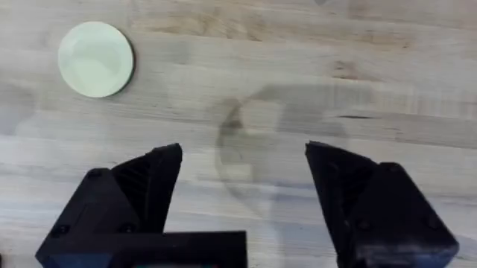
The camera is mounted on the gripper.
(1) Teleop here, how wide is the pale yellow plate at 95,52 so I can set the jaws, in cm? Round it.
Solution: The pale yellow plate at 95,52: about 12cm.
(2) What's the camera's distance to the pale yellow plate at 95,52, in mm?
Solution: Around 421mm.
